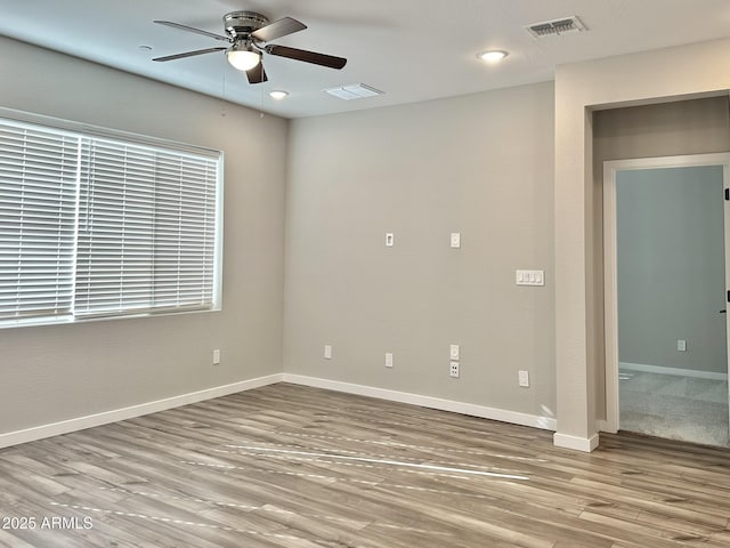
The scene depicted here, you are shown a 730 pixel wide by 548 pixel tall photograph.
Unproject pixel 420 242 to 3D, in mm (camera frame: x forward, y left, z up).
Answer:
(5062, -511, 290)

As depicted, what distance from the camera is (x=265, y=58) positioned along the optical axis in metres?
4.01

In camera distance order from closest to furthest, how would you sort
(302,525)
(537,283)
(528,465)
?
1. (302,525)
2. (528,465)
3. (537,283)

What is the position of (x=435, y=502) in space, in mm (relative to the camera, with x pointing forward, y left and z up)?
(2953, -378, -1233)

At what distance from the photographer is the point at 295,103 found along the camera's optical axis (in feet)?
17.2

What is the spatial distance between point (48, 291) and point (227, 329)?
5.68 ft

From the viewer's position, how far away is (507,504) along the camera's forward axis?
2.94 m

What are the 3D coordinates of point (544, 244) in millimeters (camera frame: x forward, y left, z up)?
(4414, -1447, 234)

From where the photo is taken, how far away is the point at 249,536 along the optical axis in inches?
101

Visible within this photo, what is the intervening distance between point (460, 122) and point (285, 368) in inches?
123

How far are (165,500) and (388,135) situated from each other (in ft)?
12.1

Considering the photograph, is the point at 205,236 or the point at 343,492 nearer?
the point at 343,492

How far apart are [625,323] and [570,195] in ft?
12.2

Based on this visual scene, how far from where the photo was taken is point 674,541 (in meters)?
2.55

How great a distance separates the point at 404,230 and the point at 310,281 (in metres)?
1.24

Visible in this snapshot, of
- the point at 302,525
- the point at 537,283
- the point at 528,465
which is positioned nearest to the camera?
the point at 302,525

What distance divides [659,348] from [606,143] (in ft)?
11.6

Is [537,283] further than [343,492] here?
Yes

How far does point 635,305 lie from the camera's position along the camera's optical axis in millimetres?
6836

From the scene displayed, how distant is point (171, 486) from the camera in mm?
3119

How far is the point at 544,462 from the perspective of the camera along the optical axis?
11.8ft

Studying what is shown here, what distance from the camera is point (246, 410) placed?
4793 mm
